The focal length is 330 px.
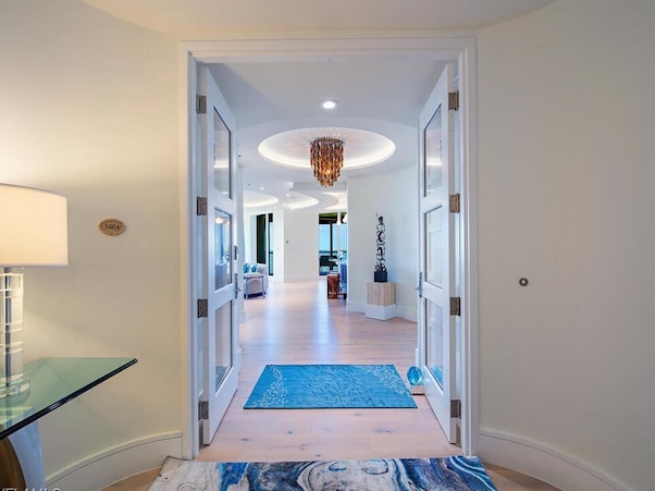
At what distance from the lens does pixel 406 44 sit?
2026mm

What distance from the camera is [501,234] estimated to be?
197 centimetres

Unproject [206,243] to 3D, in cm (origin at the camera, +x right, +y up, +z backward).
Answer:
(-78, 1, -213)

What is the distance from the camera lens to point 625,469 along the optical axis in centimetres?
157

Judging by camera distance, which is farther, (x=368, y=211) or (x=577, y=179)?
(x=368, y=211)

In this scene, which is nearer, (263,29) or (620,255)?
(620,255)

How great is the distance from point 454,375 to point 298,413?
1254 millimetres

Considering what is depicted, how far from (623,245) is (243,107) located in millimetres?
2771

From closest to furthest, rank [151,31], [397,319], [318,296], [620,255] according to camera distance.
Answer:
1. [620,255]
2. [151,31]
3. [397,319]
4. [318,296]

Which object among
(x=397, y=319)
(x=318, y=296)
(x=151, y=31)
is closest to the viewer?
(x=151, y=31)

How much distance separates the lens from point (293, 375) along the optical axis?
338cm

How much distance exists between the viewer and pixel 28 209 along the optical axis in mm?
1185

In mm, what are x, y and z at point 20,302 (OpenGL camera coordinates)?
(-1233, -227, -1322)

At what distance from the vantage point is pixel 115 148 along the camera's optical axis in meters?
1.89

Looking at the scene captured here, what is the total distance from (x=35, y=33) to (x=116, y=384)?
1.92 m

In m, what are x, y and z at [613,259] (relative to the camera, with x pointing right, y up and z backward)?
(1.40, -0.07, -1.63)

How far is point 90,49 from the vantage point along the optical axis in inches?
72.7

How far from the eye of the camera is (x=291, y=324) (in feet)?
18.4

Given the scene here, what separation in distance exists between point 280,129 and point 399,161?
7.96 feet

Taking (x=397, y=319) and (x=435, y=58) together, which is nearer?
(x=435, y=58)

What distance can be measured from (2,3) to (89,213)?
1.04 m

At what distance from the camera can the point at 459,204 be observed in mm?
2099

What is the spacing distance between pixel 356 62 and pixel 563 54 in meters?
1.18
